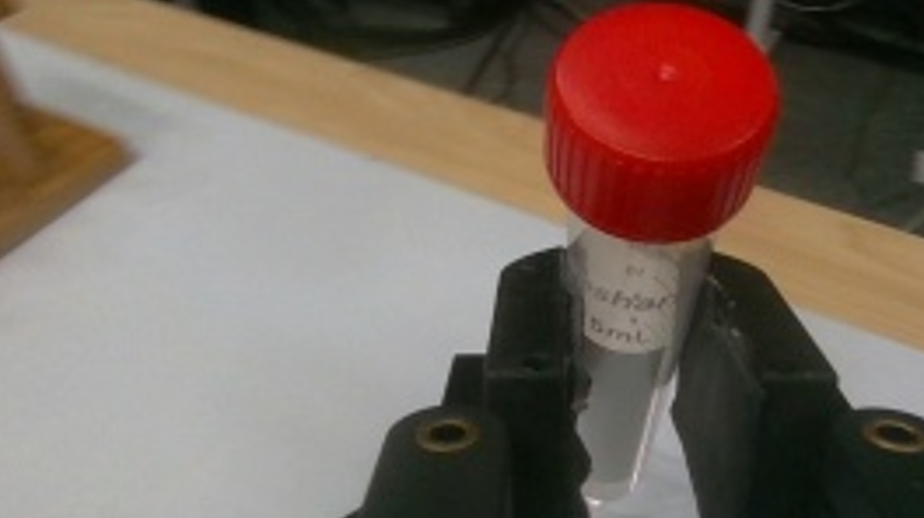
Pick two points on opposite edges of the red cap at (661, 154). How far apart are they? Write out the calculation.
Real size ≈ 1.9 cm
Edges: (661, 5), (661, 239)
Apparent size = 239 − 5 = 234 px
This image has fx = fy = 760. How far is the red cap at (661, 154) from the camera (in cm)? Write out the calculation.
Distance from the camera = focal length × real size / apparent size = 760 × 1.9 / 234 = 6.2 cm
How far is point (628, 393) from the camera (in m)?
0.092
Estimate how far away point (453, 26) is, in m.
1.698
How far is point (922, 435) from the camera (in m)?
0.068
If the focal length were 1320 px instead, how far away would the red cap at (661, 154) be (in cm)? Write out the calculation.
Distance from the camera = focal length × real size / apparent size = 1320 × 1.9 / 234 = 10.7 cm
